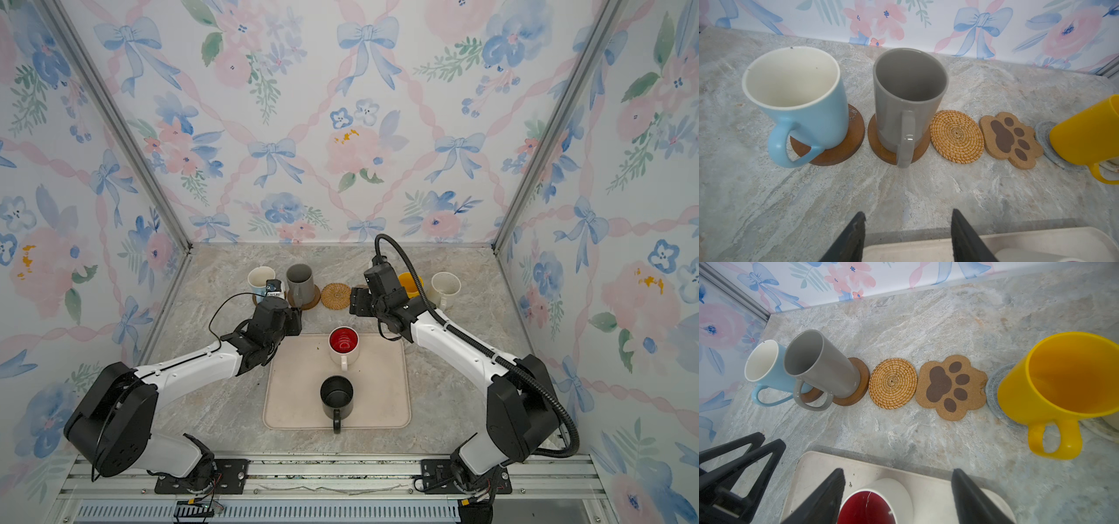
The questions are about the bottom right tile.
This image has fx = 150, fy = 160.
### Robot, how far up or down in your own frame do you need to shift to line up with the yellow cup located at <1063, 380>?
up 0.013 m

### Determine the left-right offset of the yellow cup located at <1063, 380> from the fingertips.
right 0.224 m

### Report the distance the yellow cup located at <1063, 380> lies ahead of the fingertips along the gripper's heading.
~0.119 m

